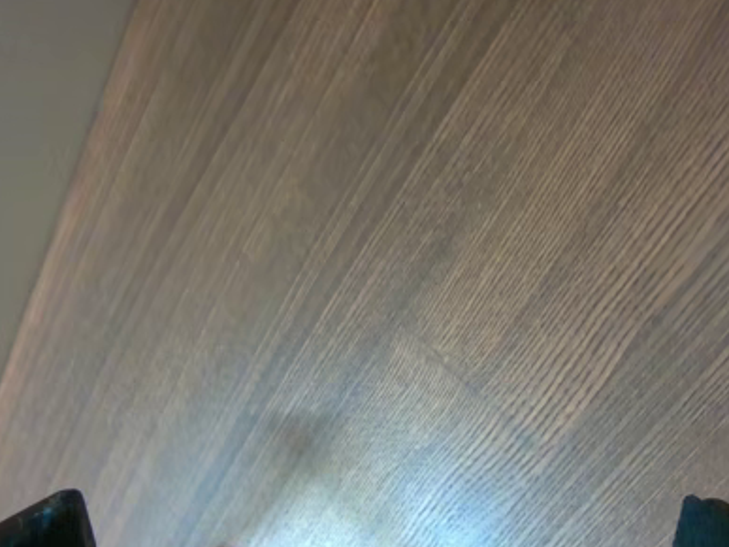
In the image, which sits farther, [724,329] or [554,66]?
[554,66]

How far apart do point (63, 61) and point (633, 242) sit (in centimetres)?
38.0

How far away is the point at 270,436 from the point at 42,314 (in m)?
0.237

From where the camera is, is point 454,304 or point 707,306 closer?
point 707,306

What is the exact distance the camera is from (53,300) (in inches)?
19.16

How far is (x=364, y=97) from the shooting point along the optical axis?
34.1cm

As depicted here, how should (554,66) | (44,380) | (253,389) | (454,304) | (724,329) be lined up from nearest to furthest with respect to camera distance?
(724,329)
(554,66)
(454,304)
(253,389)
(44,380)

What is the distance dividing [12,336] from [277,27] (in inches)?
13.42

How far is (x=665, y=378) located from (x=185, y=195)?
30.8cm

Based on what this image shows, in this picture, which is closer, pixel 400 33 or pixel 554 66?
pixel 554 66

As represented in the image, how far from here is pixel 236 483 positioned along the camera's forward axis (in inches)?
15.47

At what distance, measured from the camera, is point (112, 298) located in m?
0.451

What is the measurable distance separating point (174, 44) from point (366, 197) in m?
0.182

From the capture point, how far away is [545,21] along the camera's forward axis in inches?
11.43

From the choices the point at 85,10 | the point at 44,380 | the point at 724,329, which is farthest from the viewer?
the point at 44,380

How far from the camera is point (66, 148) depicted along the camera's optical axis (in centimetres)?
45.9

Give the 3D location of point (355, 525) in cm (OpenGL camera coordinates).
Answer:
(-0.5, -14.5, -34.8)

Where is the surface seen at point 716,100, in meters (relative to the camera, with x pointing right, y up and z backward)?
(0.150, 0.073, -0.253)

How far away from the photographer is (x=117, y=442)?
0.451 meters

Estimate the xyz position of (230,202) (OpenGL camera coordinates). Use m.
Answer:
(-0.083, 0.044, -0.392)

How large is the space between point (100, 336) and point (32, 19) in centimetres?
21.4

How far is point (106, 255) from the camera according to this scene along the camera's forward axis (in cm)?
45.3

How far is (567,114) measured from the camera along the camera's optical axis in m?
0.285
